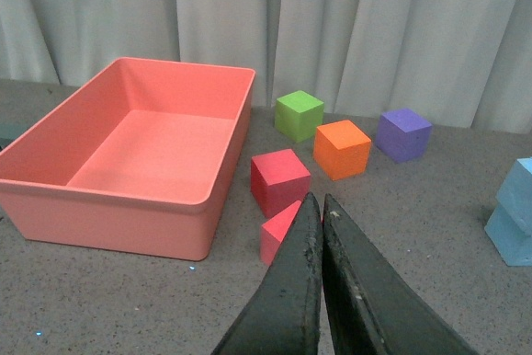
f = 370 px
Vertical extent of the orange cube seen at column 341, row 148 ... 6.4cm
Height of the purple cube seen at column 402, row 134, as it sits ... 6.2cm
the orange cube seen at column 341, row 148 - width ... 8.6cm
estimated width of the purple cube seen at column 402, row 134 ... 8.8cm
